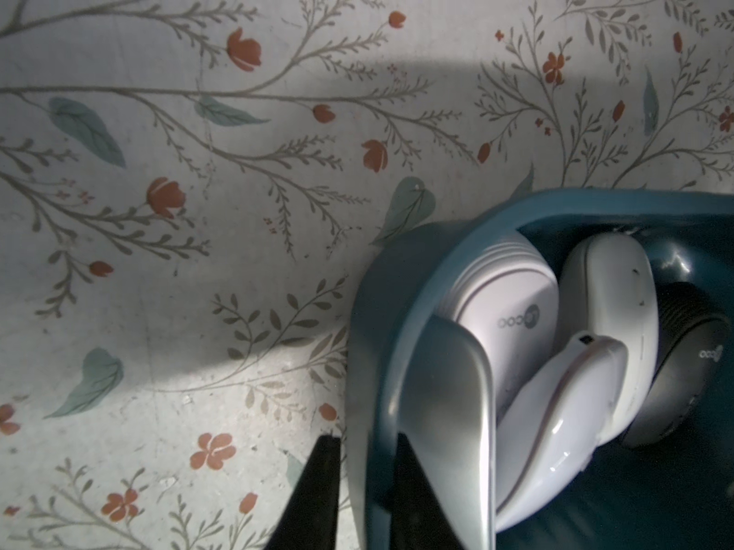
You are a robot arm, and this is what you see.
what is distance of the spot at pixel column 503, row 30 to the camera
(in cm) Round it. 13 cm.
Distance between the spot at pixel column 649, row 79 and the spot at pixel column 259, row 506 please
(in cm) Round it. 27 cm.
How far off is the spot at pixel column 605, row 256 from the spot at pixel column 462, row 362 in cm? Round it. 9 cm.
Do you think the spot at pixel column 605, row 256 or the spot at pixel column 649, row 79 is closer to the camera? The spot at pixel column 605, row 256.
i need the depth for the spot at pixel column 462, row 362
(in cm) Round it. 10 cm.
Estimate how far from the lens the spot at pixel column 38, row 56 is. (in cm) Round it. 9 cm.
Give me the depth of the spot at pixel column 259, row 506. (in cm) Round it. 13 cm.
